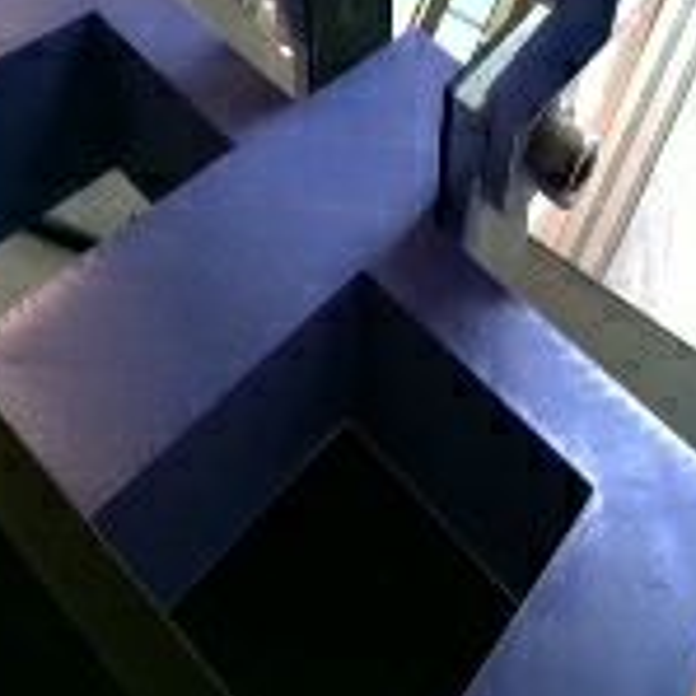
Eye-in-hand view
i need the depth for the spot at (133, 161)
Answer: I'd estimate 0.213 m.
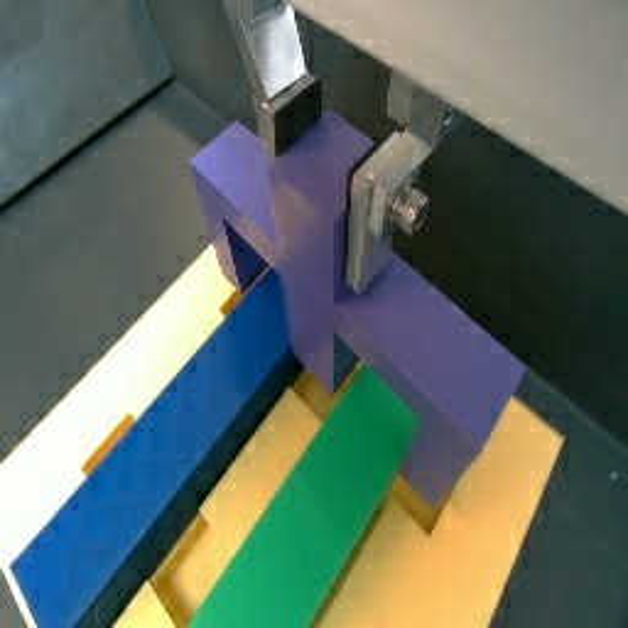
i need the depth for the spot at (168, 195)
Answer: I'd estimate 0.368 m.
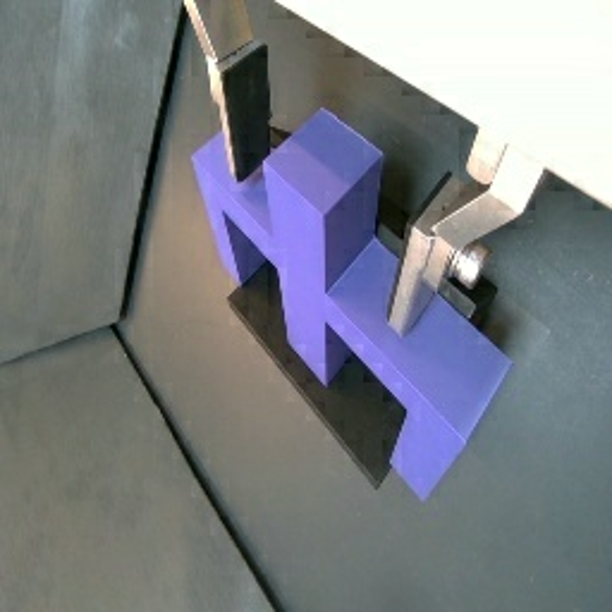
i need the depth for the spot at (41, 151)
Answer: I'd estimate 0.308 m.
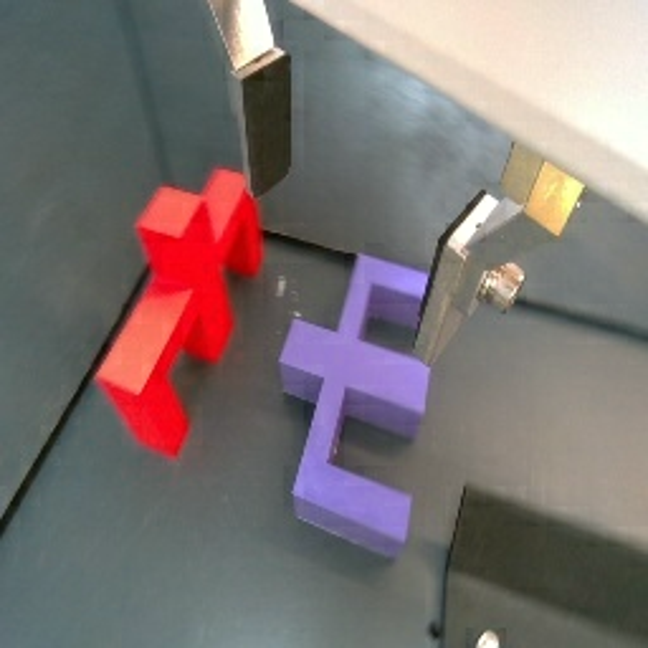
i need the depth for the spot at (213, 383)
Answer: I'd estimate 0.302 m.
